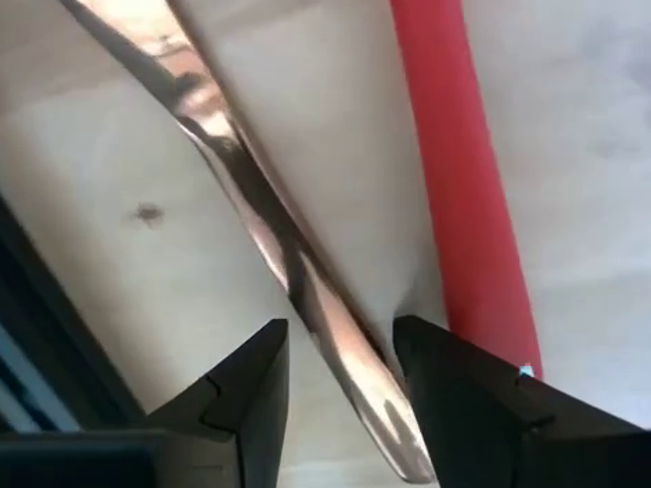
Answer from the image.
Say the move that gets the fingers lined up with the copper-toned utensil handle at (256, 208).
Left by 1.9 cm and up by 3.2 cm
